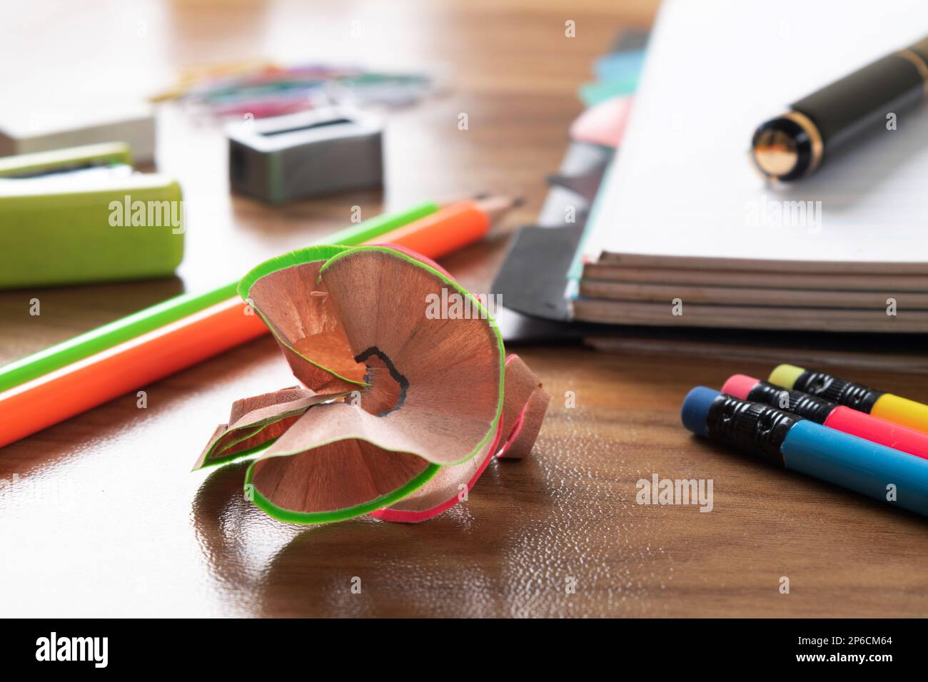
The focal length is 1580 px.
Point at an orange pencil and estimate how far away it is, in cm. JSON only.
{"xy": [451, 227], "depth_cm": 34.5}
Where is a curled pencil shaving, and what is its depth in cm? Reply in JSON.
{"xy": [376, 392], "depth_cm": 25.1}
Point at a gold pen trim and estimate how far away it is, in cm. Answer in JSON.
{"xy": [812, 135], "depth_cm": 32.4}
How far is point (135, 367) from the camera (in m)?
0.28
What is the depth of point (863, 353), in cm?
29.5
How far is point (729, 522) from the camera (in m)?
0.25
